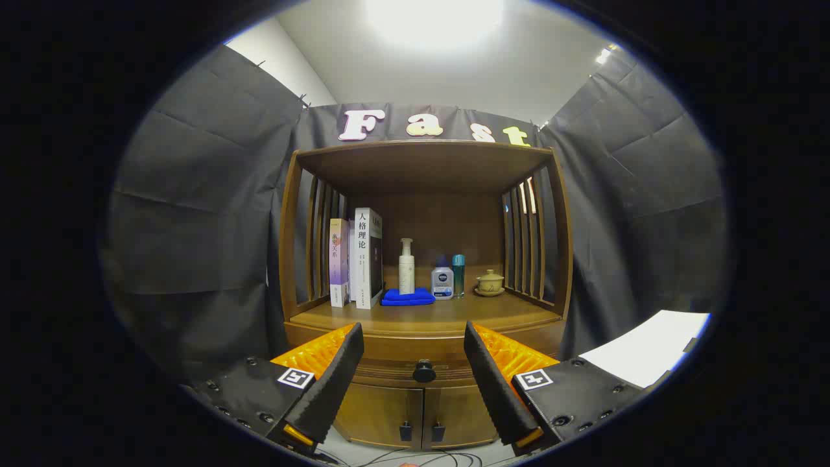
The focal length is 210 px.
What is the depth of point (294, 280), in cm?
36.5
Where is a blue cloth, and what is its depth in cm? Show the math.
Position in the image: (422, 297)
Edges: (382, 298), (433, 295)
Size in the image = sqrt((433 - 382)**2 + (298 - 295)**2) = 51 px
Actual size ~ 12.5 cm
Distance from the camera = focal length * actual size / size in the image = 210 * 12.5 / 51 = 51.5 cm
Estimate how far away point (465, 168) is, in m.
0.477
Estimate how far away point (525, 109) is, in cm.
138.9
